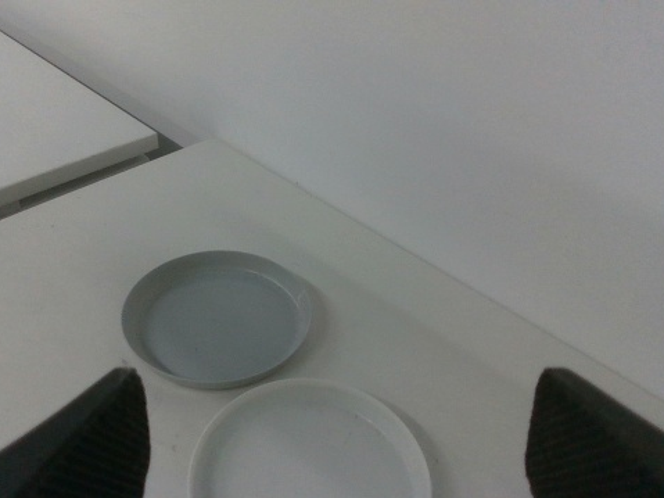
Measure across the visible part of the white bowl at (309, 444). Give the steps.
Physical size ~ 17.8 cm
Edges: (200, 439), (415, 439)
Apparent size = 415 - 200 = 215 px
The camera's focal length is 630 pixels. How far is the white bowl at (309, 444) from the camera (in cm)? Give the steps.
Distance = focal length * physical size / apparent size = 630 * 17.8 / 215 = 52.2 cm
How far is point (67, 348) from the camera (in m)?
0.588
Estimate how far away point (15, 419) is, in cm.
53.0
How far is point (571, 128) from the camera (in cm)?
53.5
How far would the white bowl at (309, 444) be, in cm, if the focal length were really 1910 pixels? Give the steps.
Distance = focal length * physical size / apparent size = 1910 * 17.8 / 215 = 158.1 cm
